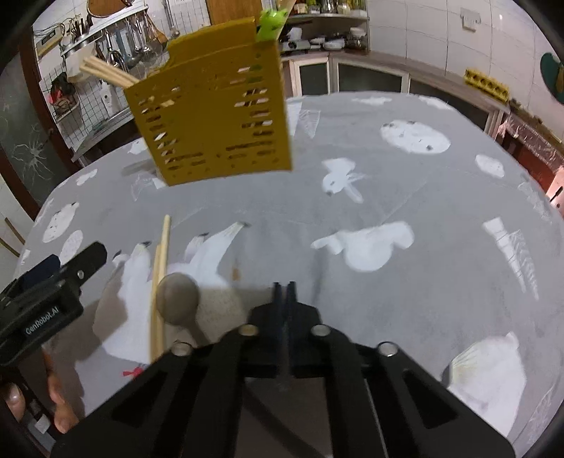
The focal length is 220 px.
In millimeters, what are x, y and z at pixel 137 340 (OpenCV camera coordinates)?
(-106, 80, 117)

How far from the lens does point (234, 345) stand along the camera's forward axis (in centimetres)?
7.0

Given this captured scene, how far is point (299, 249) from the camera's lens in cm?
15.2

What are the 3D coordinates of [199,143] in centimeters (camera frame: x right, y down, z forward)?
(-8.1, -8.5, 18.9)

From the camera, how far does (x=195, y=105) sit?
0.517 ft

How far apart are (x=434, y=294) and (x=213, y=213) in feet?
0.61

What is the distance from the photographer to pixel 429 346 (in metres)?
0.10

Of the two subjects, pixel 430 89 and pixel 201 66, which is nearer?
pixel 201 66

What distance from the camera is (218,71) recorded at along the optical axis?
135mm

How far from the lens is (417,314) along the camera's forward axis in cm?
11.0

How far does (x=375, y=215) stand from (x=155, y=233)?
19.5 cm

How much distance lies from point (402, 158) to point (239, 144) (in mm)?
172

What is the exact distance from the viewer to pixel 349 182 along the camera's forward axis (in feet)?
0.62

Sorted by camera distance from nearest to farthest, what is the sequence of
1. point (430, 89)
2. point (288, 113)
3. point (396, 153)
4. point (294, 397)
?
point (294, 397)
point (396, 153)
point (288, 113)
point (430, 89)

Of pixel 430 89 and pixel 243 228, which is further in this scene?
pixel 430 89

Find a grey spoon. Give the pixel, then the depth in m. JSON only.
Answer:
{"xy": [176, 298], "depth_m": 0.134}

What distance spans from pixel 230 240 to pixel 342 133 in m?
0.19

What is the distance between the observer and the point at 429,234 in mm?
143
